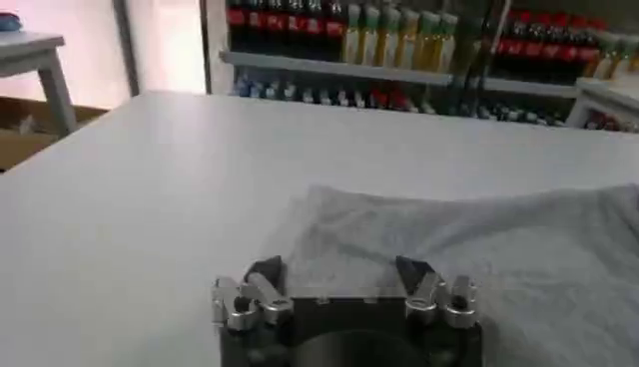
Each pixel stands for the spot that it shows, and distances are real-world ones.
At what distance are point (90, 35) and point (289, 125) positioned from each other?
1934mm

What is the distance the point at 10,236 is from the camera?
235mm

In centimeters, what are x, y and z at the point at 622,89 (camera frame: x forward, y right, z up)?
(101.7, 93.7, 30.6)

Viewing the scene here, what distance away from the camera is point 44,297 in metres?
0.194

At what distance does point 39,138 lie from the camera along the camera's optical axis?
155.4 cm

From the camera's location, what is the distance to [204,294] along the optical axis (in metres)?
0.208

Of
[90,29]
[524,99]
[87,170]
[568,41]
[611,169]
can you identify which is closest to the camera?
[87,170]

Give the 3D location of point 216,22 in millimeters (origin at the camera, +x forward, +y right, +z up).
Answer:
(1201, -382, 607)

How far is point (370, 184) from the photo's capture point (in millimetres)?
349

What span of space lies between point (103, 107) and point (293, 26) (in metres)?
1.454

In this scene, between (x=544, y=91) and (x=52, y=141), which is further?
(x=52, y=141)

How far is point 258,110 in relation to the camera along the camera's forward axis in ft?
1.691

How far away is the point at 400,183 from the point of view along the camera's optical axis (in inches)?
14.17

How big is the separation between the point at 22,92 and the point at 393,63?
216.4 centimetres

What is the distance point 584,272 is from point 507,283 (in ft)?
0.240

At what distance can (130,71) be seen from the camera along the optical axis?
1.833 metres

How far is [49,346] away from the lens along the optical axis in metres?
0.170

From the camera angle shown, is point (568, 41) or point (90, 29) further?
point (90, 29)

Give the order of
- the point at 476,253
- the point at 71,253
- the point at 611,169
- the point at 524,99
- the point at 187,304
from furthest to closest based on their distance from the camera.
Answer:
the point at 524,99 > the point at 611,169 > the point at 476,253 > the point at 71,253 > the point at 187,304

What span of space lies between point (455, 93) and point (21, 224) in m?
1.322

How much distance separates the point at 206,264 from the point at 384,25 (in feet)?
4.058

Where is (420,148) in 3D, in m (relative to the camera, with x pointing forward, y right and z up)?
(0.448, 0.137, 0.054)

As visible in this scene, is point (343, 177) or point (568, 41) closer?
point (343, 177)
